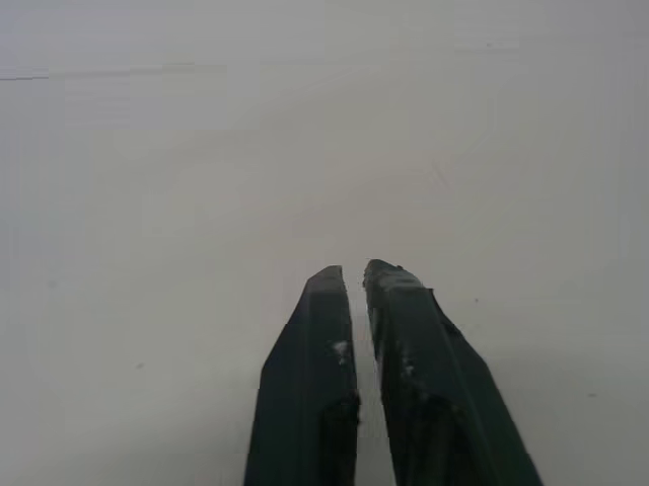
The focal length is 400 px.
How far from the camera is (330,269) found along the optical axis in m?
0.095

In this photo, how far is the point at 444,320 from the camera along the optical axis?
0.072 metres

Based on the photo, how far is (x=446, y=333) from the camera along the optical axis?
0.226 ft

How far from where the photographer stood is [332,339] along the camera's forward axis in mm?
70

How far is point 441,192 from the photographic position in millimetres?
175

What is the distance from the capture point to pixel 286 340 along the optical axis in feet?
0.234

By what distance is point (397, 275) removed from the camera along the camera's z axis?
0.273 ft

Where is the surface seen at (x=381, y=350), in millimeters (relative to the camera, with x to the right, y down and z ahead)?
(11, 20, 74)

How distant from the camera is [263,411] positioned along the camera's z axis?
0.061 m

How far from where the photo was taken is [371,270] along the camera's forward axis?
90 millimetres
